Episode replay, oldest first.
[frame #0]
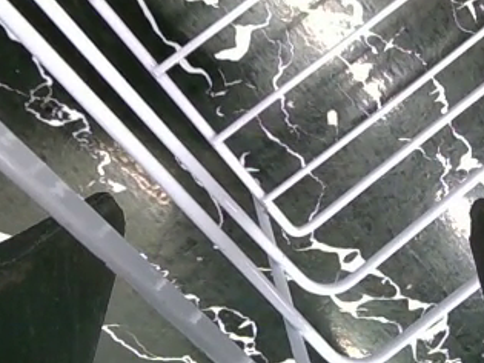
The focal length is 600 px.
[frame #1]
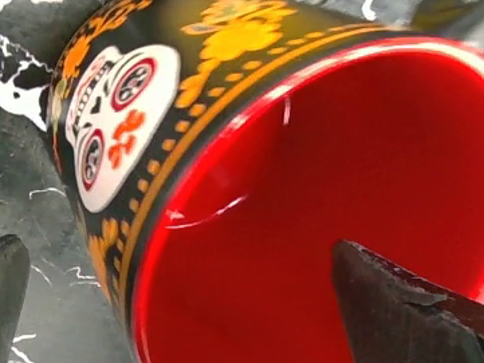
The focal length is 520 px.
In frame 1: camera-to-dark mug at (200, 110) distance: 97 millimetres
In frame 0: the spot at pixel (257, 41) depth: 210 millimetres
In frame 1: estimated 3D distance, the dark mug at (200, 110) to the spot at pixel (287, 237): 106 millimetres
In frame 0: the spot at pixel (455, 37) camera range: 229 millimetres
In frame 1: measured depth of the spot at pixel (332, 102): 183 millimetres
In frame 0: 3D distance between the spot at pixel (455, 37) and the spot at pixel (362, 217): 84 millimetres
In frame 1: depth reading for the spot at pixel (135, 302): 97 millimetres
